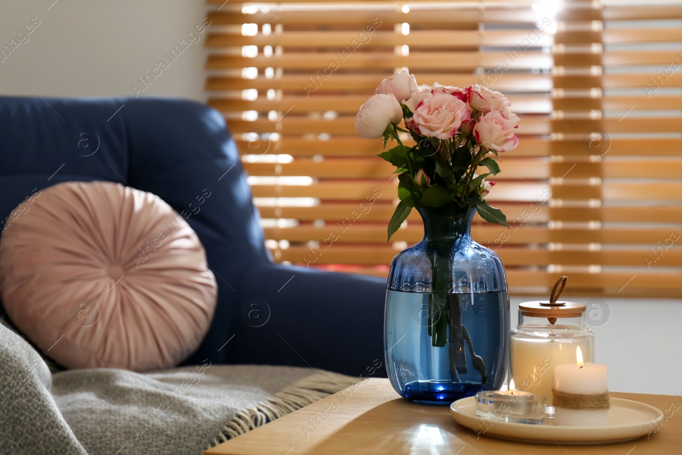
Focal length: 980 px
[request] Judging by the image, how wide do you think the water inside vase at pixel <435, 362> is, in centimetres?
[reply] 12.5
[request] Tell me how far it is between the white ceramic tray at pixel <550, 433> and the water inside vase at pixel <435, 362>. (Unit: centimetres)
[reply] 16.8
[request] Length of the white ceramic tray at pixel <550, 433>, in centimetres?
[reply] 19.2
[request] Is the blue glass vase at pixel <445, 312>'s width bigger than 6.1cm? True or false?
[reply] true
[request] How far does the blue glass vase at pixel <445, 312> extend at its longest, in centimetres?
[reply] 20.6
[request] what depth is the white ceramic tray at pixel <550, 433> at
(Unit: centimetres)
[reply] 89.5
